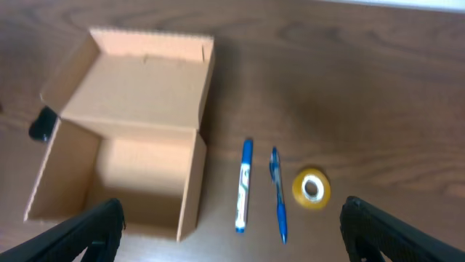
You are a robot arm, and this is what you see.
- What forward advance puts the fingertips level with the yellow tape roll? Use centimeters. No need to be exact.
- About 23 cm along the axis.
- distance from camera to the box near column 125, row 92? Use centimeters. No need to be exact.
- Close to 34 cm.
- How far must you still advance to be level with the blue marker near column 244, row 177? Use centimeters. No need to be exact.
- I'd say 23 cm.
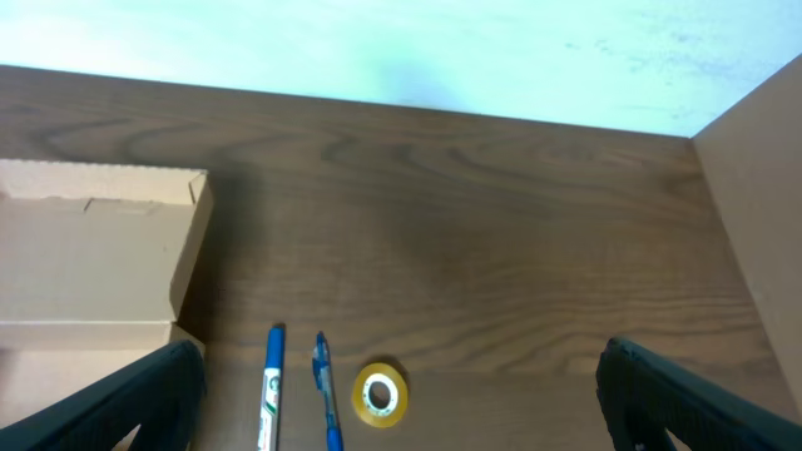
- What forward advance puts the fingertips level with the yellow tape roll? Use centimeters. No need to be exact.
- About 20 cm along the axis.
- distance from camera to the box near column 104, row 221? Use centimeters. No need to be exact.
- Close to 37 cm.
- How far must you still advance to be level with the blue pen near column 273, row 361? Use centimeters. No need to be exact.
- I'd say 23 cm.
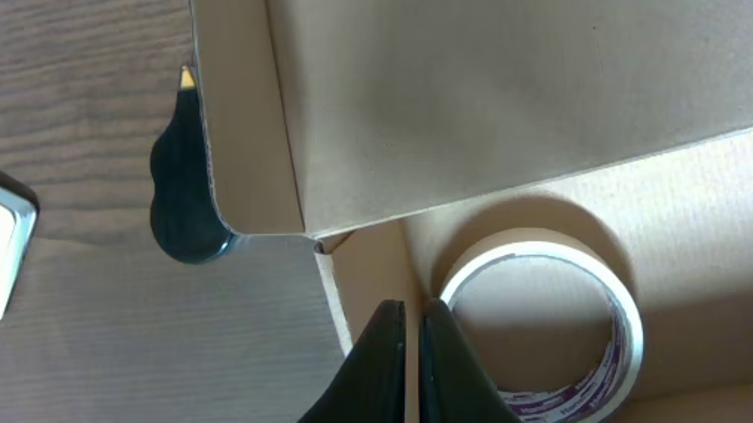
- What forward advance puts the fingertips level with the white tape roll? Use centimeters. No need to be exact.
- About 8 cm along the axis.
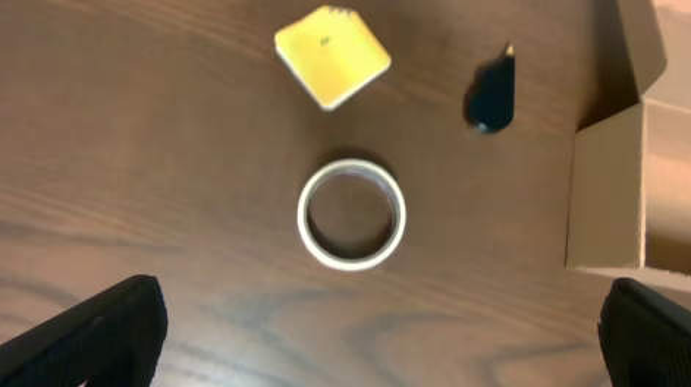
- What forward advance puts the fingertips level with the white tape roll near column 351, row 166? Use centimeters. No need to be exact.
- About 29 cm along the axis.
